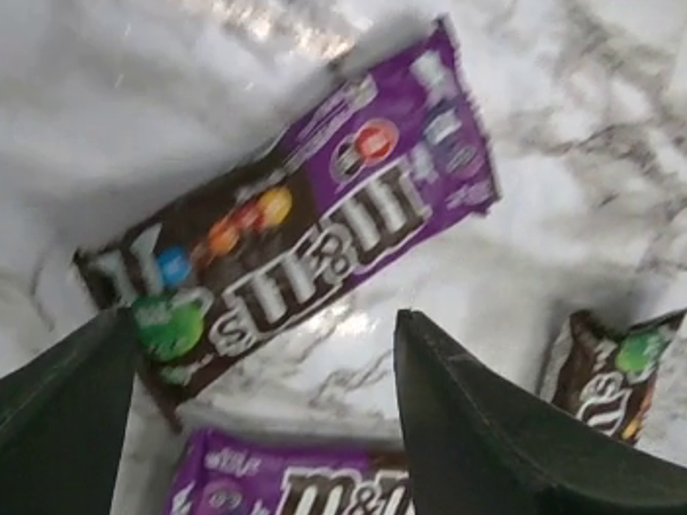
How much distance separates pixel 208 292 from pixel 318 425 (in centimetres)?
7.7

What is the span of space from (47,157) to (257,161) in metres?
0.05

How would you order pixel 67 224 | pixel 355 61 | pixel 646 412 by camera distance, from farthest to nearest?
pixel 646 412, pixel 355 61, pixel 67 224

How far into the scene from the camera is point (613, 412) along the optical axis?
0.937ft

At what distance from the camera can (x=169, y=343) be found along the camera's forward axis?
0.20 metres

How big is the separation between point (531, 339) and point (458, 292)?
0.04m

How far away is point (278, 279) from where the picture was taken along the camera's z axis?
0.20m

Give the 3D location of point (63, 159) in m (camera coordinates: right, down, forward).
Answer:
(-0.069, -0.024, 0.183)

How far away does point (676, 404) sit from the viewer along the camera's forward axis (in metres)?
0.34

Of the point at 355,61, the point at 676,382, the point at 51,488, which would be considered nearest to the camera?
the point at 51,488

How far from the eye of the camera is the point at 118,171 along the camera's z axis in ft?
0.62

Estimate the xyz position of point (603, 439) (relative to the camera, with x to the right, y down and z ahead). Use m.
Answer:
(0.029, 0.020, 0.088)

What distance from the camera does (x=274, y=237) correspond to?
7.71 inches

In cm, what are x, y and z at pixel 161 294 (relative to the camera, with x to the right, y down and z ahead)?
(-4.5, 0.9, 18.7)

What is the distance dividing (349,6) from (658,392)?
0.22 metres

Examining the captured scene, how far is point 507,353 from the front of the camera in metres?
0.28

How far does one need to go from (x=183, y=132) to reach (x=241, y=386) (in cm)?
8.0

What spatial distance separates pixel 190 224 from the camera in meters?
0.18

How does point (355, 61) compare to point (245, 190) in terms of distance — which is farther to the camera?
point (355, 61)

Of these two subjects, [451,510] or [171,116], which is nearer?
[451,510]

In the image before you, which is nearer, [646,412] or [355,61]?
[355,61]

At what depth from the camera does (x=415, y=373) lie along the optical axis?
12.4 cm

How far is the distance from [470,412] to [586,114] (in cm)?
18.7
